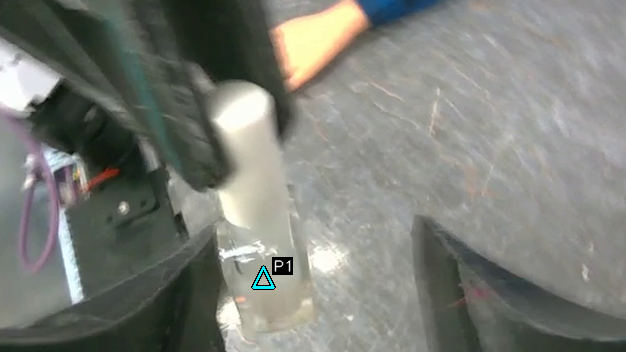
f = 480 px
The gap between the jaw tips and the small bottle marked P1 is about 3.7cm.
